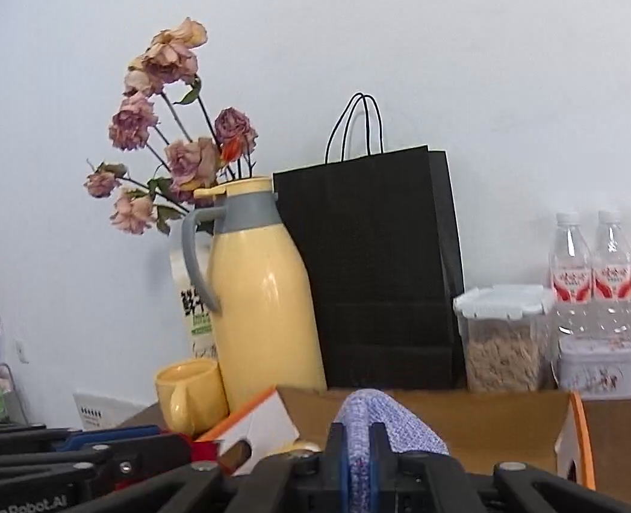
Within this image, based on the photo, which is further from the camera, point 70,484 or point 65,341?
point 65,341

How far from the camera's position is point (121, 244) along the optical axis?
1.02 m

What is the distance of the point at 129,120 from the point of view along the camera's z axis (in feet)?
1.91

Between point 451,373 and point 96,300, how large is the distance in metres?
0.95

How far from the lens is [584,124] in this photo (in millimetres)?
536

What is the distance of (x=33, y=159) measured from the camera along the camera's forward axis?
1212 millimetres

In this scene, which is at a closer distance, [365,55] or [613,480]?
[613,480]

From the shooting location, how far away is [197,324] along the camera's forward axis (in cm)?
68.4

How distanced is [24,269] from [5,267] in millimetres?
184

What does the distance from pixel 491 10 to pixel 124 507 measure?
723mm

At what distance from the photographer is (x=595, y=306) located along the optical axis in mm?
515

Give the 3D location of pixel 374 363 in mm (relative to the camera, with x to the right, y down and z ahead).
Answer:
(83, 152, 620)

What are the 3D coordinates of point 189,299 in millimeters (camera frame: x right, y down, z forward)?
(-198, 63, 681)

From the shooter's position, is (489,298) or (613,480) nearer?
(613,480)

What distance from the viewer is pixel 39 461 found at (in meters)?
0.11

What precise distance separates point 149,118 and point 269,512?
631 mm

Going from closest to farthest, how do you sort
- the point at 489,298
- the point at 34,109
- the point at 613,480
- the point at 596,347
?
the point at 613,480 < the point at 596,347 < the point at 489,298 < the point at 34,109

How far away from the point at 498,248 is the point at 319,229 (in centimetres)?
26.5

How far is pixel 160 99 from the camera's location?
0.89 metres

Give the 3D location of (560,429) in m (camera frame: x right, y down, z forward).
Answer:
(0.232, 0.158, 0.356)

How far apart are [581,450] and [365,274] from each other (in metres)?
0.39

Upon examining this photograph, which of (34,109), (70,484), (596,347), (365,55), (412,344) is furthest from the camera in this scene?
(34,109)

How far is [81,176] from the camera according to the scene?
1.08 meters
